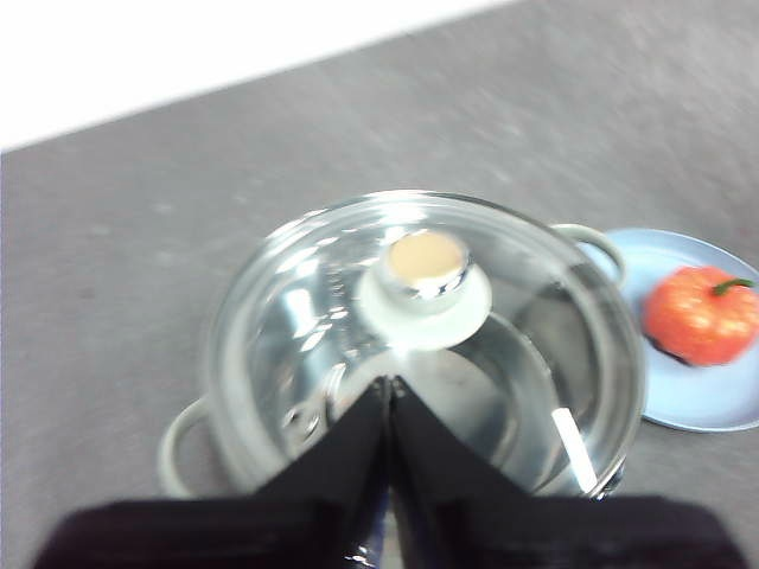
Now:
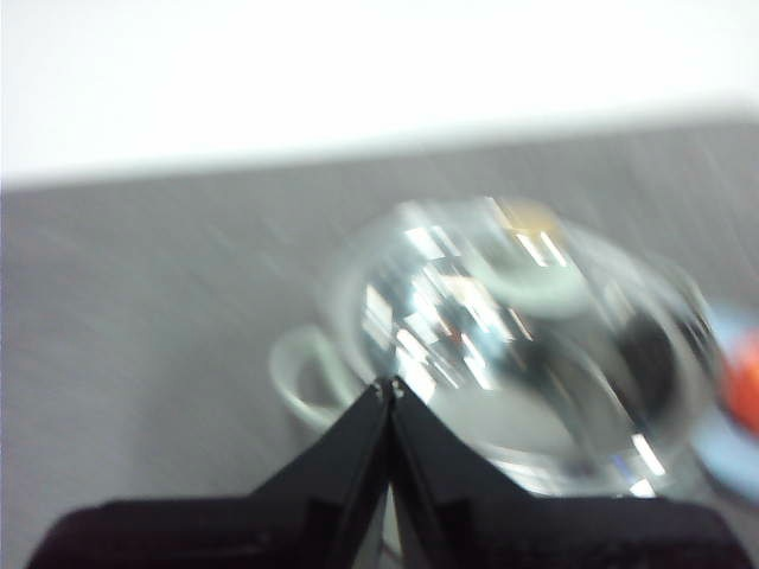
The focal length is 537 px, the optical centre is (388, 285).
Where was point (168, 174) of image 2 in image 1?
[20, 146]
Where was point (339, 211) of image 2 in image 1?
[229, 161]
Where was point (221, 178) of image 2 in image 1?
[82, 139]
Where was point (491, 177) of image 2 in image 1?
[394, 84]
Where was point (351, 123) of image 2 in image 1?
[221, 44]
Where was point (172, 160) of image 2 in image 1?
[18, 129]
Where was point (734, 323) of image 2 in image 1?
[658, 227]
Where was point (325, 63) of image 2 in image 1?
out of view
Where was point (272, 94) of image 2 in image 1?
[114, 27]
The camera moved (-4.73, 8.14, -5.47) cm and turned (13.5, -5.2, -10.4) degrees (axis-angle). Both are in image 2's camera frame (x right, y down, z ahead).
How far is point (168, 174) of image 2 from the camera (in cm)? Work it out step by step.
Same point in image 1: (20, 146)
Lens distortion: small
Without the rotation = (20, 146) rotated by (-13.5, 5.2, 10.4) degrees = (118, 225)
Disparity in y = 225 − 174 = 51 px
Pixels from centre = 225 − 285 = -60 px
Depth = (focal length × move down − pixels from centre × move ahead) ÷ disparity = (537 × 8.14 − (-60) × (-5.47)) ÷ 51 = (4371.18 − 328.2) ÷ 51 = 4042.98 ÷ 51 = 79.3 cm
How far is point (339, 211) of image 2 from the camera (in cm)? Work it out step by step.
Same point in image 1: (229, 161)
Lens distortion: small
Without the rotation = (229, 161) rotated by (-13.5, 5.2, 10.4) degrees = (297, 269)
Disparity in y = 269 − 211 = 58 px
Pixels from centre = 269 − 285 = -16 px
Depth = (focal length × move down − pixels from centre × move ahead) ÷ disparity = (537 × 8.14 − (-16) × (-5.47)) ÷ 58 = (4371.18 − 87.52) ÷ 58 = 4283.66 ÷ 58 = 73.9 cm
